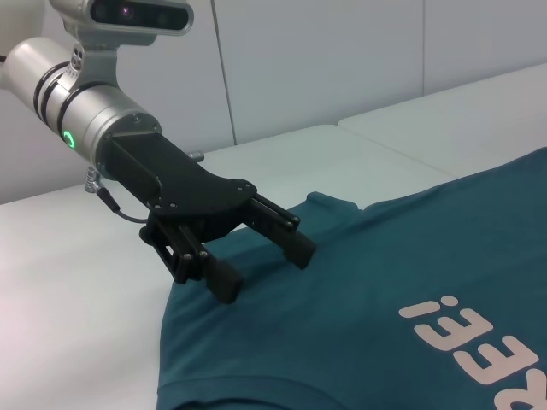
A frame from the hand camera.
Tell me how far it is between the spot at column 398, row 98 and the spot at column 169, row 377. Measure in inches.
30.0 in

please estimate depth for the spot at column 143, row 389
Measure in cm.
40.1 cm

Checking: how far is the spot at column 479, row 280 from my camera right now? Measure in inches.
18.2 in

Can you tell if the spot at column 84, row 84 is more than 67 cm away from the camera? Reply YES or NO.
NO

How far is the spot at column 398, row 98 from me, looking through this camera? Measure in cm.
100.9 cm

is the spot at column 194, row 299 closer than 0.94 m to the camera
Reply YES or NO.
YES

